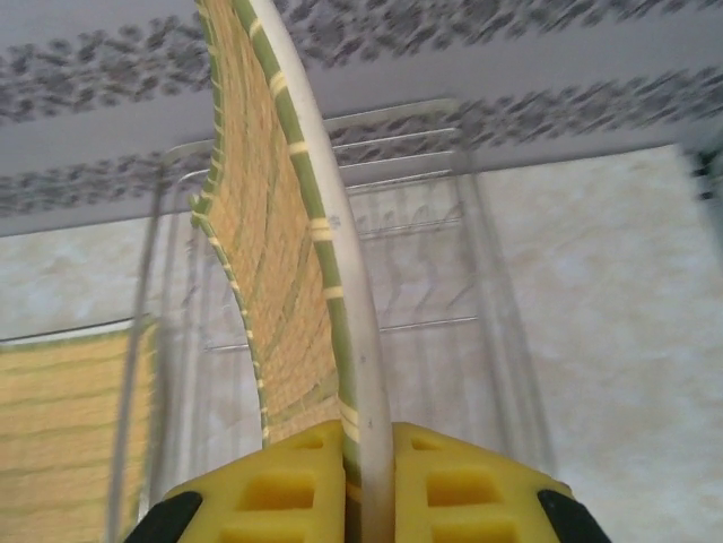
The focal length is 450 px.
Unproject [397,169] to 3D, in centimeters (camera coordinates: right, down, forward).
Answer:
(4.0, -12.1, 50.4)

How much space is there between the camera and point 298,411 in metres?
0.20

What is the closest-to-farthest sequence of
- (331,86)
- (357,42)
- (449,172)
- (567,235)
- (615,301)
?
(357,42) → (331,86) → (615,301) → (567,235) → (449,172)

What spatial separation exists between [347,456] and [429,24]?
358 millimetres

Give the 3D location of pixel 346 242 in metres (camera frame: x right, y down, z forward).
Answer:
(-0.003, -0.006, 0.077)

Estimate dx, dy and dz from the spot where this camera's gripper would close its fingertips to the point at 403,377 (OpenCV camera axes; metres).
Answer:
(0.040, 0.063, 0.339)

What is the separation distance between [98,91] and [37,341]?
28.7 cm

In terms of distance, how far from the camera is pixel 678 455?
0.37 metres

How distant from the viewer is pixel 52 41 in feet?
1.12

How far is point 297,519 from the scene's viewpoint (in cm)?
5.8

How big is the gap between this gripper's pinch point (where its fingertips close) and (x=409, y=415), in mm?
341

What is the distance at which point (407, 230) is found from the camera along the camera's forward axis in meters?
0.49

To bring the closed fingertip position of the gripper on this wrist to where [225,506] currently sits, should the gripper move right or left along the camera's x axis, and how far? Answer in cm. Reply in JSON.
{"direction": "left", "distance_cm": 1.9}

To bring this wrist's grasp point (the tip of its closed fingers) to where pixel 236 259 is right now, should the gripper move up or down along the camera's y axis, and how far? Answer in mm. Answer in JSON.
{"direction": "up", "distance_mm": 44}

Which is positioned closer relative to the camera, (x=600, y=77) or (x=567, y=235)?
(x=600, y=77)

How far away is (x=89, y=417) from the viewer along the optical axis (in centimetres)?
44.7

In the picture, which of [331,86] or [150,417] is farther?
[150,417]

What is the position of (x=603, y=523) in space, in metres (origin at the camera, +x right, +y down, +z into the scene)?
(0.199, 0.202, 0.360)

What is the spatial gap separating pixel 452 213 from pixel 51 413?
474 millimetres

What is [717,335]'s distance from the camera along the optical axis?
0.40 metres

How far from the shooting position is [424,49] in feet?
1.20

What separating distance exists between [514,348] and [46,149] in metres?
0.51

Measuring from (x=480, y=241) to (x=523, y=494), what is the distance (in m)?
0.43

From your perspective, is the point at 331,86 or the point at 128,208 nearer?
the point at 331,86

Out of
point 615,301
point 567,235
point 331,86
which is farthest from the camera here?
point 567,235

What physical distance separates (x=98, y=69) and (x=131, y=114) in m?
0.05

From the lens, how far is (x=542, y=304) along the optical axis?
439mm
